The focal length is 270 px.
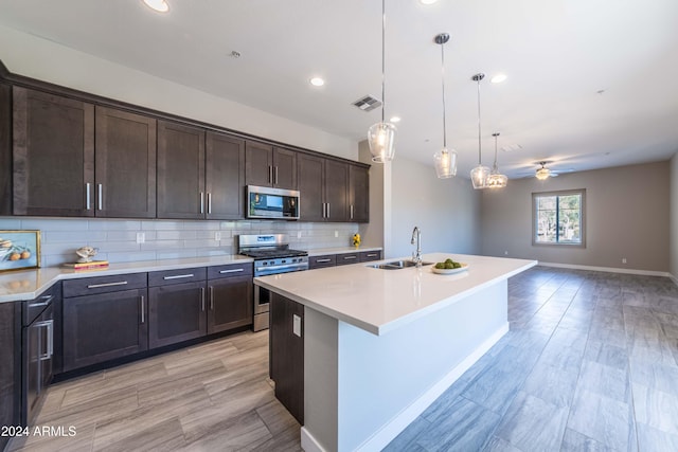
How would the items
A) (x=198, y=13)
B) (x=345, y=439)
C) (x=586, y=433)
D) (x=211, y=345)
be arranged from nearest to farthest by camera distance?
(x=345, y=439)
(x=586, y=433)
(x=198, y=13)
(x=211, y=345)

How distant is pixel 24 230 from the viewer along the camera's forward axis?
2.27 meters

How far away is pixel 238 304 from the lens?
10.0ft

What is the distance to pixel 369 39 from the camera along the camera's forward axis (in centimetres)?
229

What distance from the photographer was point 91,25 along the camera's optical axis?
220cm

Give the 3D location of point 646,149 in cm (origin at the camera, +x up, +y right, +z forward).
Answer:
(157, 635, 548)

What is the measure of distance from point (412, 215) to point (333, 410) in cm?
573

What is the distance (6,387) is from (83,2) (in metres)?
2.58

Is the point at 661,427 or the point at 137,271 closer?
the point at 661,427

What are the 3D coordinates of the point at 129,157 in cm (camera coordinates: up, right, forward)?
(66, -202, 257)

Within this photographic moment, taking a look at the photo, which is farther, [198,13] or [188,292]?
[188,292]

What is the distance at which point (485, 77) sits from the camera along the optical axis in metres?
2.84

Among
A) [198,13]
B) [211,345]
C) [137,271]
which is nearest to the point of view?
[198,13]

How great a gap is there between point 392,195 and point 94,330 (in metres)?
5.34

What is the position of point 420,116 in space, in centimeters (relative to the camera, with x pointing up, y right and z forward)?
(161, 120, 393)

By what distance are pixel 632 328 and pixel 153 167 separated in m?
5.88

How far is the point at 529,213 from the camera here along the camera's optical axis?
857 centimetres

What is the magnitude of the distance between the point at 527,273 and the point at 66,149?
8.76 m

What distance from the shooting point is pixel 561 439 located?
1.63 metres

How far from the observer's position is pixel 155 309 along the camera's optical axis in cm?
253

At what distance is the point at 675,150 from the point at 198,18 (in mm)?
8853

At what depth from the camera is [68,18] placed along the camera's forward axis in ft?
6.99

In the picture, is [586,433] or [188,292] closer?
[586,433]
